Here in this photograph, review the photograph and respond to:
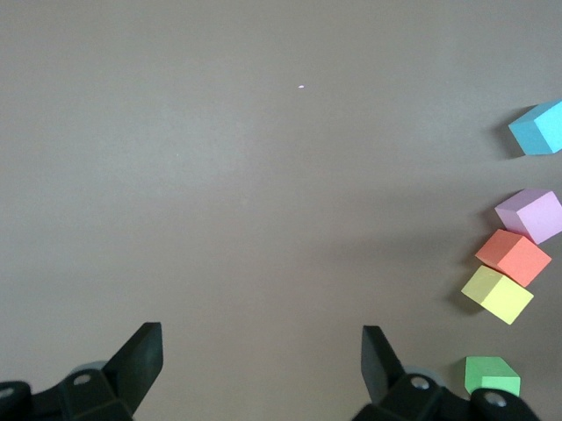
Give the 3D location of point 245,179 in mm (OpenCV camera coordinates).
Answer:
(-65, -59, 579)

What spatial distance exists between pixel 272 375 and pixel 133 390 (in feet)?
1.825

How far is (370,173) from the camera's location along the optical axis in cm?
57.0

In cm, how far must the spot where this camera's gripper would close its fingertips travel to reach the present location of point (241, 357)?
50.6

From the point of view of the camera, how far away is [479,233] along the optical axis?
579 millimetres

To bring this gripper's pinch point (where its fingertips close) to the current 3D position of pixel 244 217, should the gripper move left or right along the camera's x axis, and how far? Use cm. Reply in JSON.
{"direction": "left", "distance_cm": 5.7}

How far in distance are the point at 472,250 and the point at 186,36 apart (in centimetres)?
60.0

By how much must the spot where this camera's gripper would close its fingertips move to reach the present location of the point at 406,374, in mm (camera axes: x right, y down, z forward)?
(51, -9, -52)

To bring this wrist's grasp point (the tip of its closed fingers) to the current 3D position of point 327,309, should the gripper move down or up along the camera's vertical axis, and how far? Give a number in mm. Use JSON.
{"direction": "down", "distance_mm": 107}

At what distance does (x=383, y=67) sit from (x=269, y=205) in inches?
11.52

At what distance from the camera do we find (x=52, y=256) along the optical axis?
1.997ft

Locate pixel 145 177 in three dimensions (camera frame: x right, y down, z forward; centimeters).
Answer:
(-23.8, -6.3, 58.4)

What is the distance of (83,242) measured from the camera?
603 millimetres

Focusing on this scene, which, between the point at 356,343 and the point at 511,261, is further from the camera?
the point at 356,343

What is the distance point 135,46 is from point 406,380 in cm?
62.3

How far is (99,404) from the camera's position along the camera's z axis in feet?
0.308

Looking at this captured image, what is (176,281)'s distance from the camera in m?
0.608

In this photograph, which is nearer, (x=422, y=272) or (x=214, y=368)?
(x=422, y=272)

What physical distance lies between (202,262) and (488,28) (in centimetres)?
60.7

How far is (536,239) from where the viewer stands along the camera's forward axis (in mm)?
518

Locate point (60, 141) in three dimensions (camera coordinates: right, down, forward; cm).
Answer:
(-38.4, -12.5, 58.0)

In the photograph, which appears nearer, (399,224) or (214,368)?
(399,224)

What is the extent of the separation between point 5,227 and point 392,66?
2.378 feet

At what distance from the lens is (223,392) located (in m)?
0.635

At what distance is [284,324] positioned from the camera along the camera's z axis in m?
0.612
